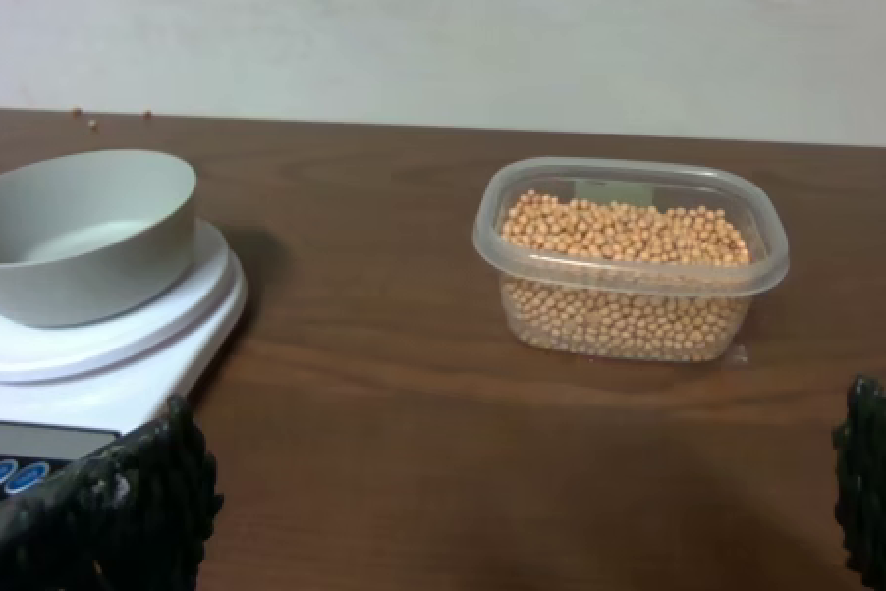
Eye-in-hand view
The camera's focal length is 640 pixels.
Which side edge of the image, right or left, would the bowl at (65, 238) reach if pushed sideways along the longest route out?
Right.
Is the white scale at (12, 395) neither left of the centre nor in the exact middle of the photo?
No.
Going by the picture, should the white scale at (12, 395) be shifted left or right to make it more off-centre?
Left.
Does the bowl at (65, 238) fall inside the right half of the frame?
No.
